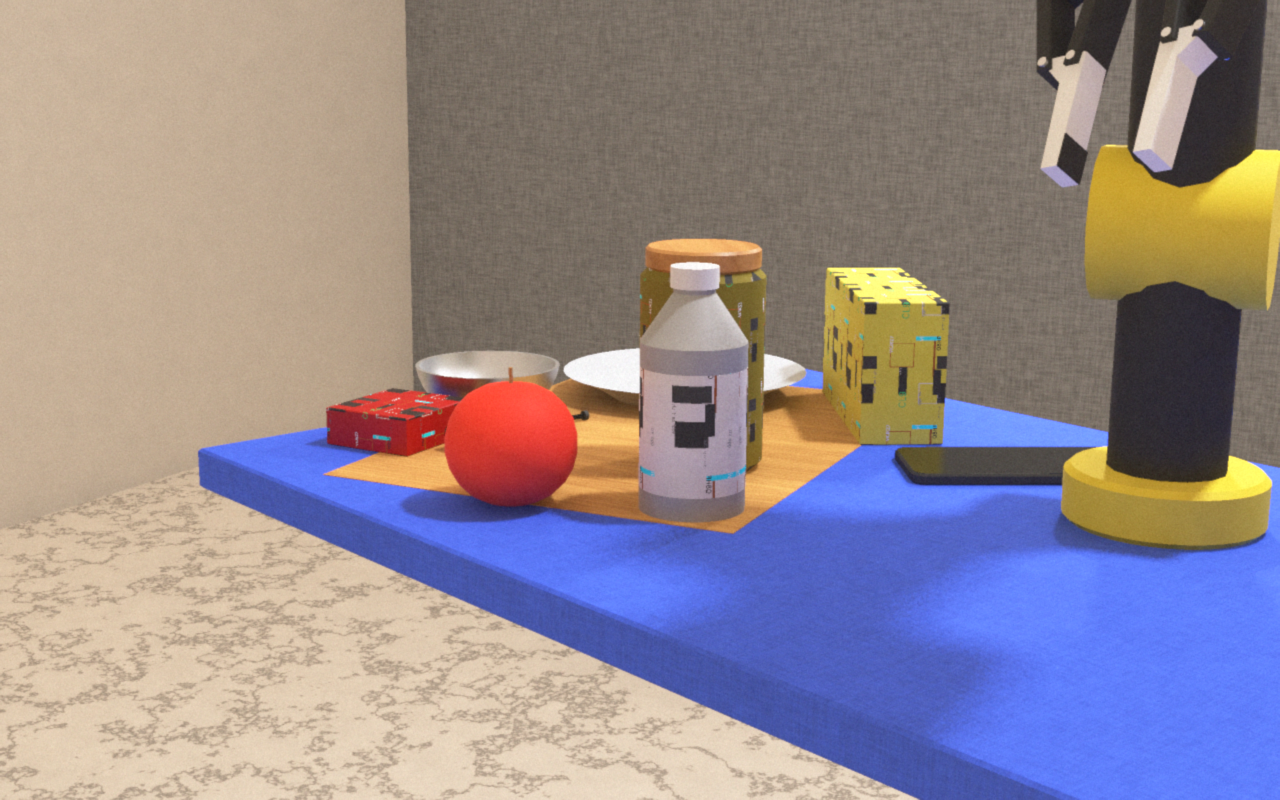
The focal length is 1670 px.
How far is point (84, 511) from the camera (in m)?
4.325
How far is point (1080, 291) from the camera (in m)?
4.550
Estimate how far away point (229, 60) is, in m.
4.709
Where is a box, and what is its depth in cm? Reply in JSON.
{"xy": [885, 355], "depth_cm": 120.9}
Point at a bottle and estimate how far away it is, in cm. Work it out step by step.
Position in the image: (693, 404)
Edge pixels: (693, 263), (693, 521)
Apparent span = 521 - 263 = 258 px
Real span: about 15.8 cm
Depth = focal length * real span / apparent span = 1670 * 15.8 / 258 = 102.3 cm
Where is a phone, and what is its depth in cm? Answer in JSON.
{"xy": [985, 465], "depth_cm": 113.7}
